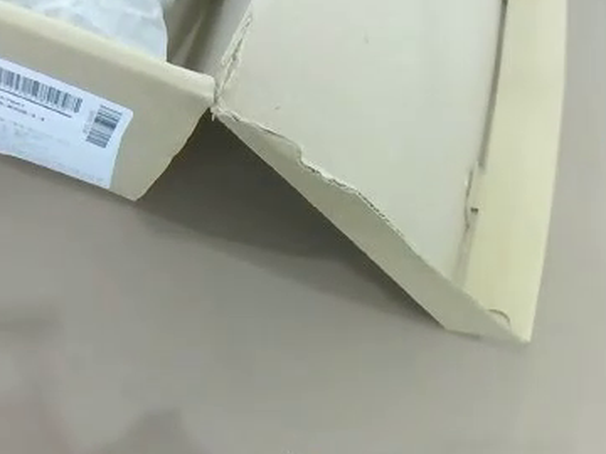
1. How far does the spot at x=275, y=241 lie from the point of view of this shot? A rough figure will do. Reply in plain English.
It's 29 centimeters away.
2. How far off is the spot at x=561, y=160 from whoever took this picture? A rough figure will do. Reply in plain English.
Estimated at 39 centimeters.
3. Is the distance from the camera to the barcode label located at x=54, y=120 greater than the distance to the spot at x=406, y=412?
no
4. What's the as-the-crow-flies distance from the spot at x=406, y=412 to the barcode label located at x=54, y=120? A rough figure will do. Reply in plain English.
Roughly 22 centimeters.
5. Let me know the depth of the spot at x=116, y=216. A rough figure will do. Reply in plain English.
Around 26 centimeters.
6. Judging from the image, how far is the spot at x=561, y=160 from the spot at x=275, y=241? A rough figure will do. Reply in plain English.
My estimate is 23 centimeters.
